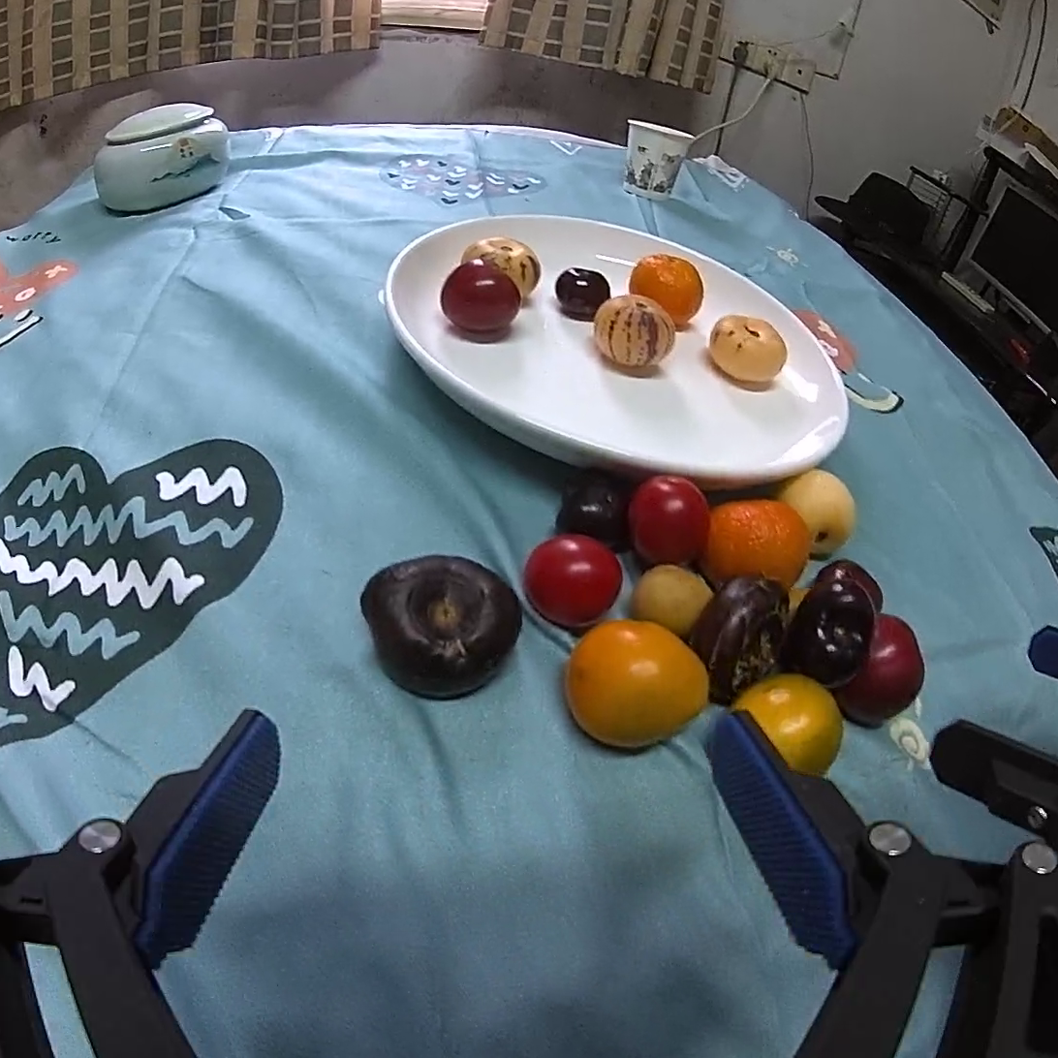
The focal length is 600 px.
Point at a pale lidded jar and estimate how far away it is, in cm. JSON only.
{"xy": [162, 157], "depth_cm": 37.6}
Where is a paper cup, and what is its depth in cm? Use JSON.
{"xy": [656, 160], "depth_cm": 51.4}
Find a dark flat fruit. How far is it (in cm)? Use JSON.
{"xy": [443, 625], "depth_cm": 17.6}
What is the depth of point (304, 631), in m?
0.187
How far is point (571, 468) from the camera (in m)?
0.253
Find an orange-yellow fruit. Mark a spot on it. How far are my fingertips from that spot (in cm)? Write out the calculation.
Where the fingertips would meet: at (491, 705), depth ≈ 13.1 cm
Orange-yellow fruit: at (637, 683), depth ≈ 16.1 cm
Forward = object depth - fingertip depth = 16.1 - 13.1 = 3.0 cm
Right of the fingertips ≈ 4.1 cm
Down from the fingertips ≈ 0.2 cm
Distance = √(forward² + right² + down²) = √(3.0² + 4.1² + 0.2²) = 5.1 cm
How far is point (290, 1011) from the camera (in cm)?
11.1
